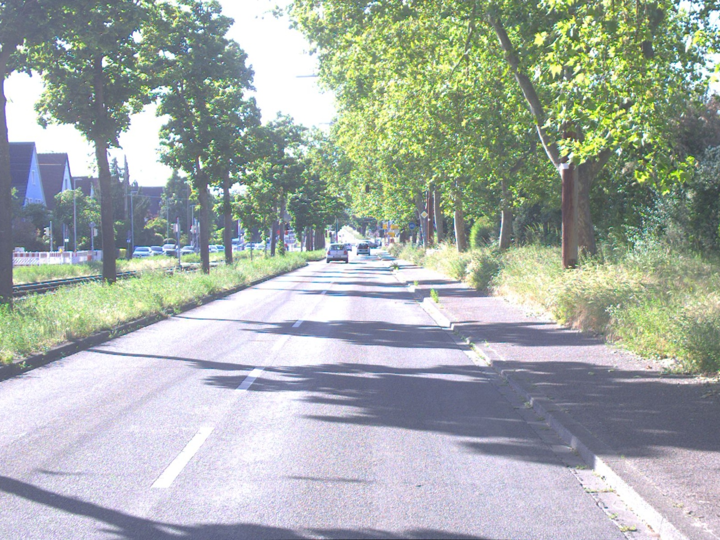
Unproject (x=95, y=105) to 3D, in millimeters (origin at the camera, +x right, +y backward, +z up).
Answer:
(-5515, -32245, 3408)

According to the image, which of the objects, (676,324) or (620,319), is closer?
(676,324)

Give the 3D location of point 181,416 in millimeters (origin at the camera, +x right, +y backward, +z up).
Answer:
(-1521, -13177, -1238)

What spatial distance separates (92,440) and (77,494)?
7.75 feet

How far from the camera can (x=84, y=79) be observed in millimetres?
31260

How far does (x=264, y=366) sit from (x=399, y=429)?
610 centimetres

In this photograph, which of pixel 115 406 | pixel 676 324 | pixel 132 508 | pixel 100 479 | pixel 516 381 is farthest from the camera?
pixel 676 324

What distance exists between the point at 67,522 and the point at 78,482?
1.26m

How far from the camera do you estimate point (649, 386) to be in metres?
14.5

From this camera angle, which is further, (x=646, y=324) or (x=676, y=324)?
(x=646, y=324)

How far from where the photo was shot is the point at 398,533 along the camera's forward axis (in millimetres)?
8023

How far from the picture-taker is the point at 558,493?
30.6 feet

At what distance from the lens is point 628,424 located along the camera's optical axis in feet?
38.6

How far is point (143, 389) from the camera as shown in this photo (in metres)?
15.6

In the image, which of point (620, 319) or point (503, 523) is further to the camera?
point (620, 319)

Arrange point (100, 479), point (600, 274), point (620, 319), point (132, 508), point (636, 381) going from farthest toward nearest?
point (600, 274) > point (620, 319) > point (636, 381) > point (100, 479) > point (132, 508)

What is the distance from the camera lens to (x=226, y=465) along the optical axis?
33.7 feet

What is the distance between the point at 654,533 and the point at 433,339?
15066 mm

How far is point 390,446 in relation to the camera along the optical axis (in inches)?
442

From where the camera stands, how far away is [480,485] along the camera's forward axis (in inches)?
380

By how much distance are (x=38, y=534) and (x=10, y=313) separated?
14302 mm

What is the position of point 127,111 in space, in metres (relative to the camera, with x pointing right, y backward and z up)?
(-5.09, -33.78, 3.44)

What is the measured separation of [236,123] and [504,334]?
101 feet
